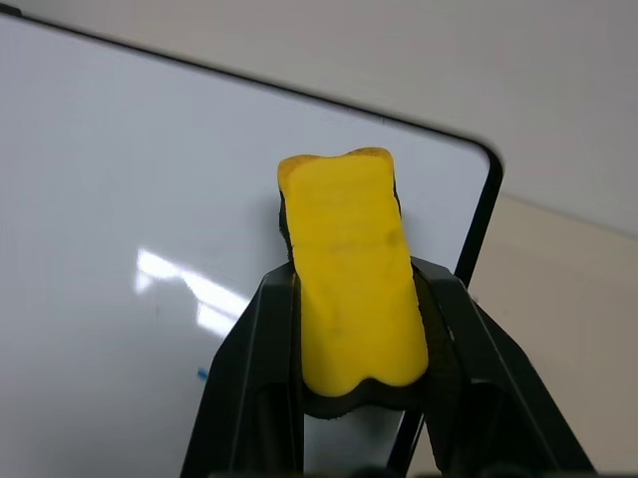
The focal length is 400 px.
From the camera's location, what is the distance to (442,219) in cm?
13.1

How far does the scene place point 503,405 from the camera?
6.3 centimetres

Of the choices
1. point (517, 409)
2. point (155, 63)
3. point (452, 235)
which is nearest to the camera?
point (517, 409)

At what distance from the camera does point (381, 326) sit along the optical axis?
0.273 feet

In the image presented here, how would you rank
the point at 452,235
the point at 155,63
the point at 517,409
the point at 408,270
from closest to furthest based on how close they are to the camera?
the point at 517,409 → the point at 408,270 → the point at 452,235 → the point at 155,63

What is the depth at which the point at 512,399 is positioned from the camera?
62mm

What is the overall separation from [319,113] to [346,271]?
9.0cm

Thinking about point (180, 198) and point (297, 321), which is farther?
point (180, 198)

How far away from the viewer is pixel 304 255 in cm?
9.3

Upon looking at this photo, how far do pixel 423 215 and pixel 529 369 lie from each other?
73mm

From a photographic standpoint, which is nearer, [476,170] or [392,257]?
[392,257]

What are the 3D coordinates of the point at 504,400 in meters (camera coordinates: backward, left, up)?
(-0.063, -0.031, -0.026)

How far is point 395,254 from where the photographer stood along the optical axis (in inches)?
3.60

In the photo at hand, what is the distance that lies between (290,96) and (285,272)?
0.10m

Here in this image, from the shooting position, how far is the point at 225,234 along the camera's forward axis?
138mm

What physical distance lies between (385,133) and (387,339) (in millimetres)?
92

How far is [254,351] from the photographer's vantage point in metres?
0.07

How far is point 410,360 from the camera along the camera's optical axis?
0.265ft

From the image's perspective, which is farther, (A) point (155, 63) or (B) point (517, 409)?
(A) point (155, 63)

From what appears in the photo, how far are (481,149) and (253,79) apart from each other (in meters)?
0.10

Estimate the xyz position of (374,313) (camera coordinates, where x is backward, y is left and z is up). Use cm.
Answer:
(-8.4, -1.3, -1.6)

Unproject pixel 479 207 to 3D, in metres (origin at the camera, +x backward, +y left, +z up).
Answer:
(-0.139, -0.059, 0.011)
